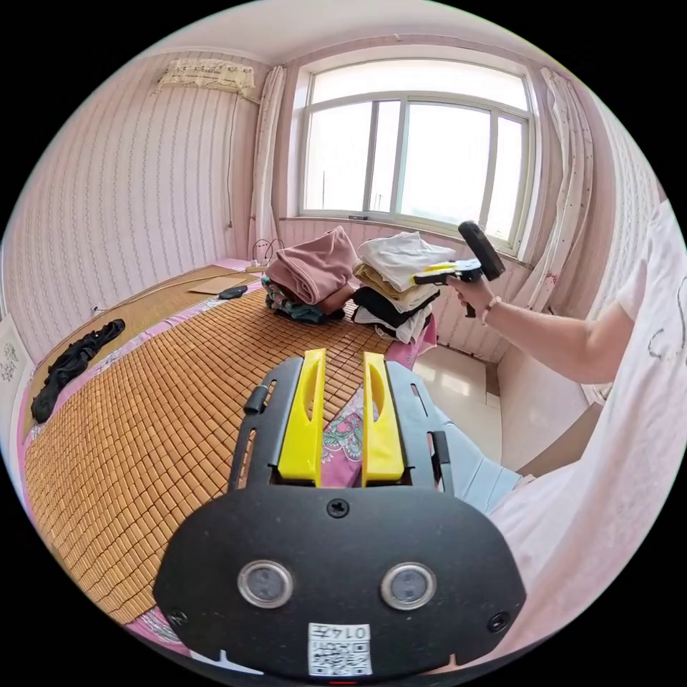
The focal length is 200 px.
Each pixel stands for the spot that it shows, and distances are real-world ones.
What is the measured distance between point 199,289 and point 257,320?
76.9 cm

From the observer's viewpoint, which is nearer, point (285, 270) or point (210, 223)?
point (285, 270)

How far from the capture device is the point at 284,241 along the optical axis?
205.7 centimetres

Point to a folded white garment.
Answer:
(401, 257)

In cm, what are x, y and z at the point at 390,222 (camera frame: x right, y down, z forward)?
(40.1, -116.8, 160.7)

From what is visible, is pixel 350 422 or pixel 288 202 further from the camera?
pixel 288 202

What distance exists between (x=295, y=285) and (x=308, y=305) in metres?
0.116

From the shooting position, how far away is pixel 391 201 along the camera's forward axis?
1.482 m

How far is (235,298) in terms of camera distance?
1130mm

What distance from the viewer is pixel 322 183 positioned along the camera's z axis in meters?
1.724

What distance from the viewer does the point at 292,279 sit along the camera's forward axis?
0.840 meters

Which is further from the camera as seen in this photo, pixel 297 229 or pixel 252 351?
pixel 297 229

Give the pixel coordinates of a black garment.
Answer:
(72,365)

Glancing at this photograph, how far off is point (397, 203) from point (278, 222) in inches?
52.51

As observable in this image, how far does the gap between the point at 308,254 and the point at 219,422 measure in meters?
0.768

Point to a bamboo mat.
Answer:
(164, 422)

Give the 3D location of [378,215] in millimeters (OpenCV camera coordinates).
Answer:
(294, -1258, 1614)

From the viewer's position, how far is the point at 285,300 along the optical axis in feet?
3.021

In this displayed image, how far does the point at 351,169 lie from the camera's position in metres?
1.502

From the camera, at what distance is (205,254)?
1607 millimetres
